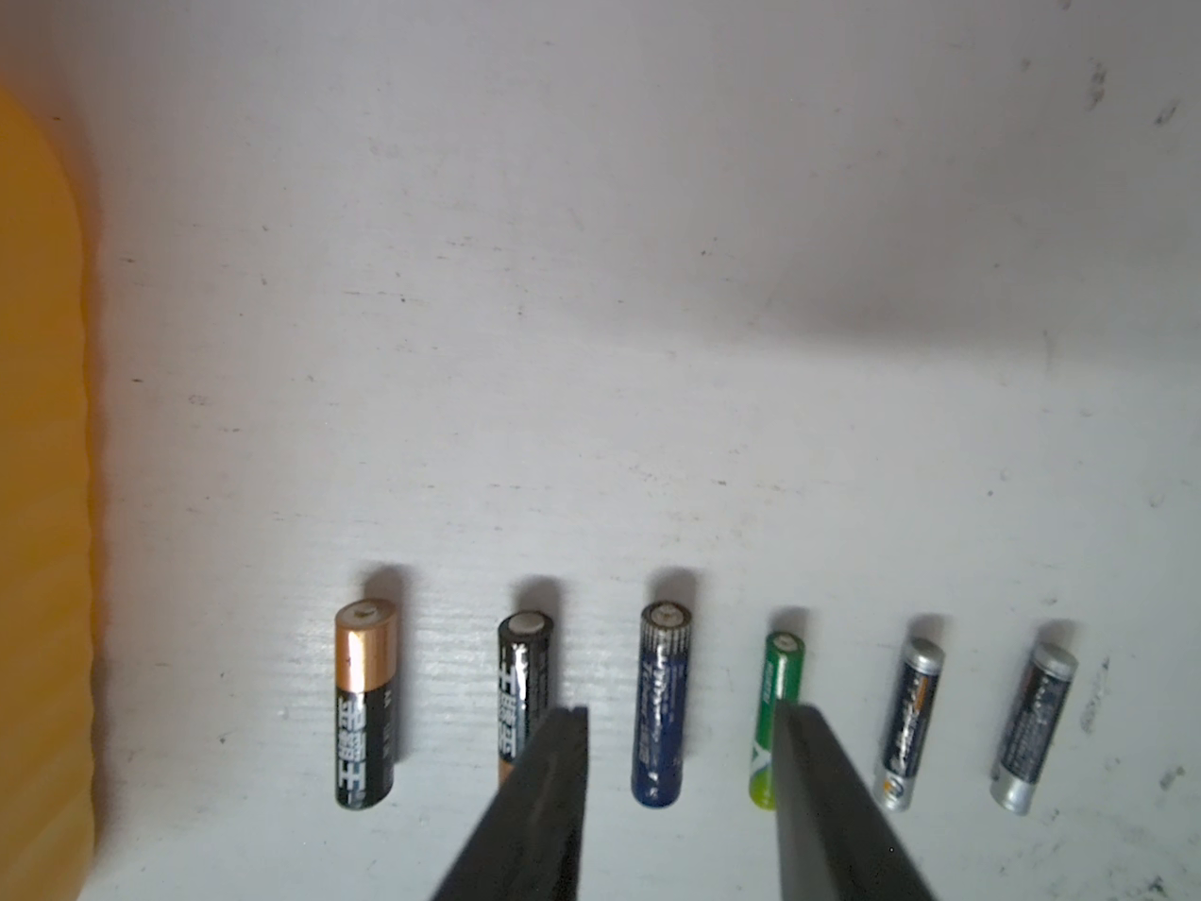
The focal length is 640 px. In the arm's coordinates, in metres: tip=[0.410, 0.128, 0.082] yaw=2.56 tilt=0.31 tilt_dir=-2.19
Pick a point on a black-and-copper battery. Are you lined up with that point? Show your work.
Black-and-copper battery: pixel (367, 620)
Where the gripper would land: (671, 546)
Gap right in the image ≈ -0.074 m
Gap up in the image ≈ -0.014 m
Image right, in the arm's axes = (cos(yaw), sin(yaw)) = (cos(2.56), sin(2.56)) = (-0.836, 0.549)
Image up, in the arm's axes = (-sin(yaw), cos(yaw)) = (-0.549, -0.836)
Move = gap right · image right + gap up · image up = -0.074 · (-0.836, 0.549) + (-0.014) · (-0.549, -0.836) = (0.070, -0.029) m
Target = tip + move = (0.410, 0.128) + (0.070, -0.029) = (0.480, 0.099) m
Distance to move = √(0.070² + (-0.029)²) = 0.076 m
Lined up (within 0.02 m)? 0.076 ≥ 0.02, so no
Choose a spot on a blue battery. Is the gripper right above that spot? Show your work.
Blue battery: pixel (664, 620)
Where the gripper would land: (671, 546)
Gap right in the image ≈ -0.001 m
Gap up in the image ≈ -0.014 m
Image right, in the arm's axes = (cos(yaw), sin(yaw)) = (cos(2.56), sin(2.56)) = (-0.836, 0.549)
Image up, in the arm's axes = (-sin(yaw), cos(yaw)) = (-0.549, -0.836)
Move = gap right · image right + gap up · image up = -0.001 · (-0.836, 0.549) + (-0.014) · (-0.549, -0.836) = (0.009, 0.011) m
Target = tip + move = (0.410, 0.128) + (0.009, 0.011) = (0.419, 0.139) m
Distance to move = √(0.009² + 0.011²) = 0.014 m
Lined up (within 0.02 m)? 0.014 < 0.02, so yes
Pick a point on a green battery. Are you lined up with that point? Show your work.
Green battery: pixel (783, 662)
Where the gripper would land: (671, 546)
Gap right in the image ≈ 0.029 m
Gap up in the image ≈ -0.025 m
Image right, in the arm's axes = (cos(yaw), sin(yaw)) = (cos(2.56), sin(2.56)) = (-0.836, 0.549)
Image up, in the arm's axes = (-sin(yaw), cos(yaw)) = (-0.549, -0.836)
Move = gap right · image right + gap up · image up = 0.029 · (-0.836, 0.549) + (-0.025) · (-0.549, -0.836) = (-0.011, 0.037) m
Target = tip + move = (0.410, 0.128) + (-0.011, 0.037) = (0.399, 0.165) m
Distance to move = √((-0.011)² + 0.037²) = 0.039 m
Lined up (within 0.02 m)? 0.039 ≥ 0.02, so no
